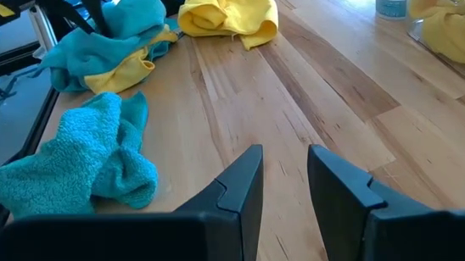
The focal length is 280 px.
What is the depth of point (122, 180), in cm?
24.5
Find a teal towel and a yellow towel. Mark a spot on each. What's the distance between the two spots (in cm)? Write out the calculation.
Teal towel: at (86, 54), depth: about 36.6 cm
Yellow towel: at (225, 10), depth: about 45.3 cm
Offset in the image plane: about 19.5 cm
Depth offset = 45.3 - 36.6 = 8.7 cm
Total distance = sqrt(offset in the image plane^2 + depth offset^2) = sqrt(19.5^2 + 8.7^2) = 21.4 cm
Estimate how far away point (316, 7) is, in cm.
46.7
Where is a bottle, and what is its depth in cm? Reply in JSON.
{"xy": [390, 1], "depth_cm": 37.1}
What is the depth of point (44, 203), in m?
0.209
